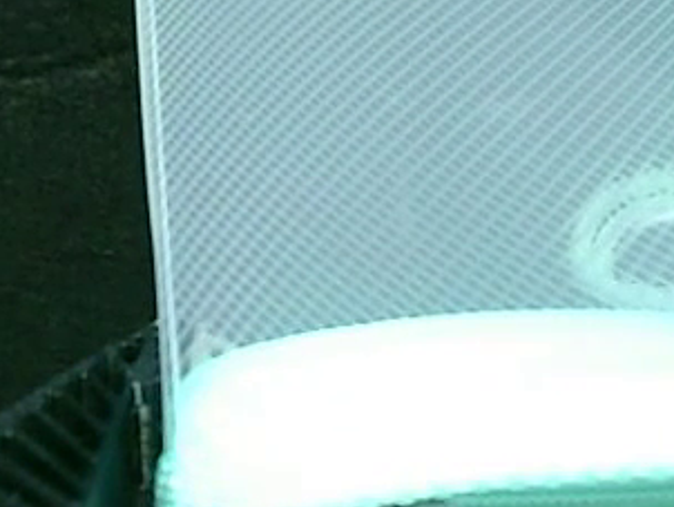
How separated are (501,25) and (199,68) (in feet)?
0.198

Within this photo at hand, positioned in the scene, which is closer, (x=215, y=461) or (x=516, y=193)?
(x=215, y=461)

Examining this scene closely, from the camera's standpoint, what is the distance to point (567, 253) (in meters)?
0.186

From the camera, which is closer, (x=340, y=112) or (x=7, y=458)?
(x=7, y=458)

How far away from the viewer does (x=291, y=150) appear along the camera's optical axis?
0.186 meters

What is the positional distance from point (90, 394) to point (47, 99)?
0.140 meters

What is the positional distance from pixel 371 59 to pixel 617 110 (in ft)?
0.155

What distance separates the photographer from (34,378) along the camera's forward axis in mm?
257

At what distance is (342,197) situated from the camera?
0.183 meters

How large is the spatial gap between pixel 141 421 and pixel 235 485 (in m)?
0.025

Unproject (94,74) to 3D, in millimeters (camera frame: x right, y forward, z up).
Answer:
(-58, 239, 43)

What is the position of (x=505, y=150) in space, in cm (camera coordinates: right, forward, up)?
(3.1, 19.2, 1.9)

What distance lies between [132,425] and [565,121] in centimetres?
11.2

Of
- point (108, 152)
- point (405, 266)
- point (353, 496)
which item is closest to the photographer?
point (353, 496)

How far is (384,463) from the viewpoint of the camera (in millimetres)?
100

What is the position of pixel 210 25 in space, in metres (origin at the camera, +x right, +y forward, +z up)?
(-0.025, 0.197, 0.045)

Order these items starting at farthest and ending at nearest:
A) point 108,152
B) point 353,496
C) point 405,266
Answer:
point 108,152 → point 405,266 → point 353,496

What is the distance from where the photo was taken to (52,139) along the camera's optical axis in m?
0.242

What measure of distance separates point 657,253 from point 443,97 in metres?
0.048

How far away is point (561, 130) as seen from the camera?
0.639 ft

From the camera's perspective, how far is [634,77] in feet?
0.657

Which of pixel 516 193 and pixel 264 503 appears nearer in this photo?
pixel 264 503

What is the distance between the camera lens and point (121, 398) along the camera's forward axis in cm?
11.8
